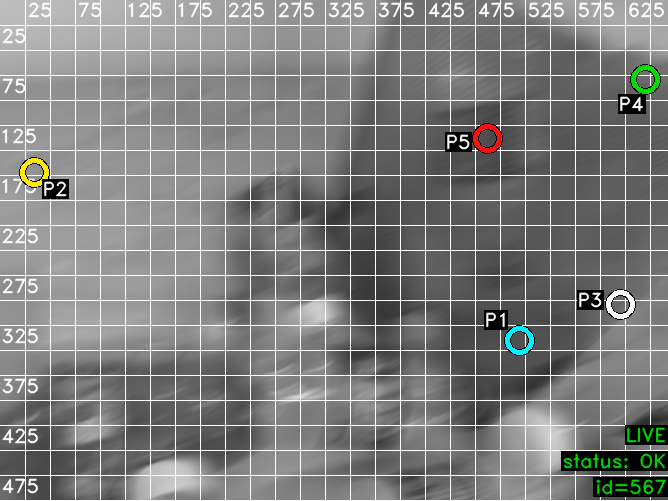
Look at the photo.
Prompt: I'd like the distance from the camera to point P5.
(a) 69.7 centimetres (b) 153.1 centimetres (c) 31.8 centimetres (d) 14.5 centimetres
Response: c

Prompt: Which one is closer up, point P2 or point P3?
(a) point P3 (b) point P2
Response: a

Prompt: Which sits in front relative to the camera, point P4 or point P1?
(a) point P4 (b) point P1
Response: a

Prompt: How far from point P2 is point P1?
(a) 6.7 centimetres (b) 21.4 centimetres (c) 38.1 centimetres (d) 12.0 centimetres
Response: c

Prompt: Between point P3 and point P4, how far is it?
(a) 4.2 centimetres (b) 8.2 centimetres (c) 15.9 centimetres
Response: c

